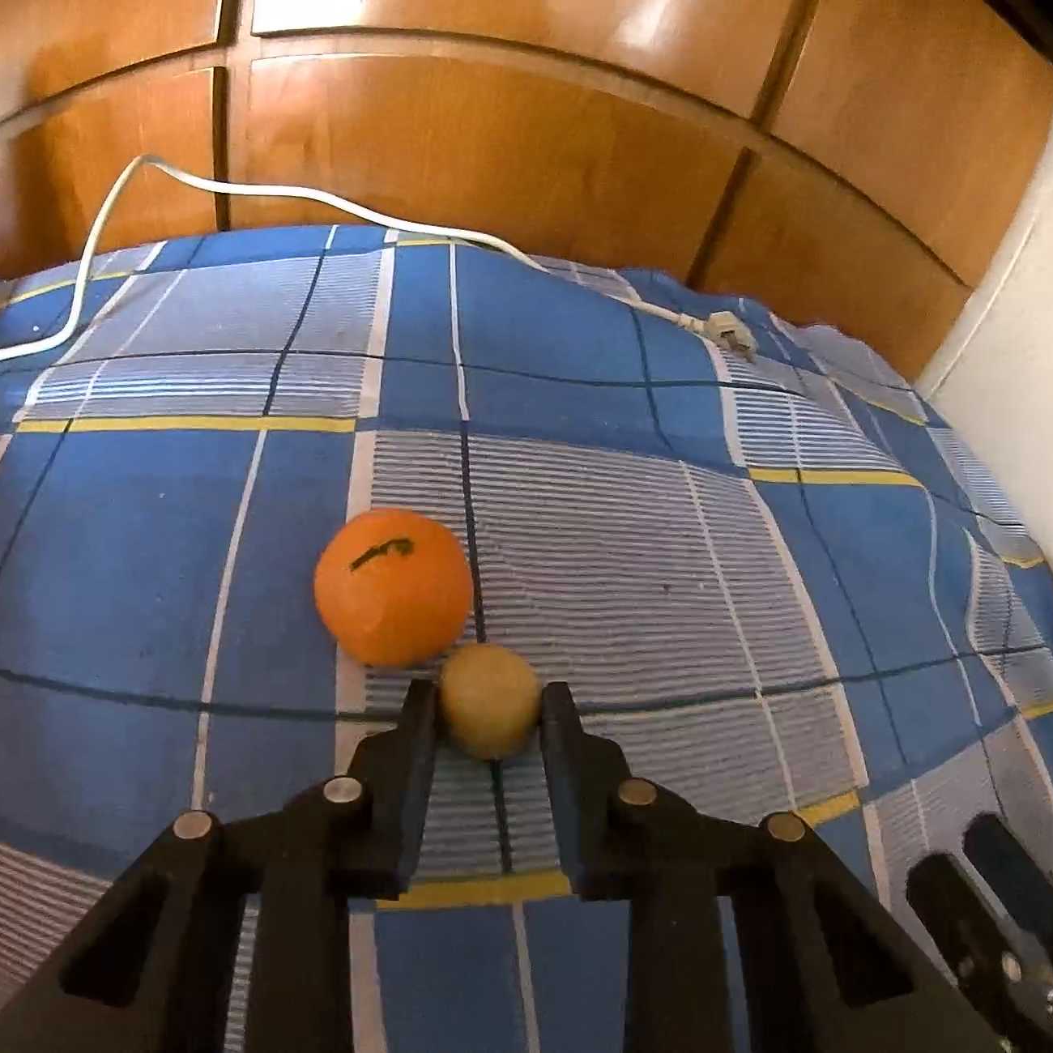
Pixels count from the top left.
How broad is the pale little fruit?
2.4 cm
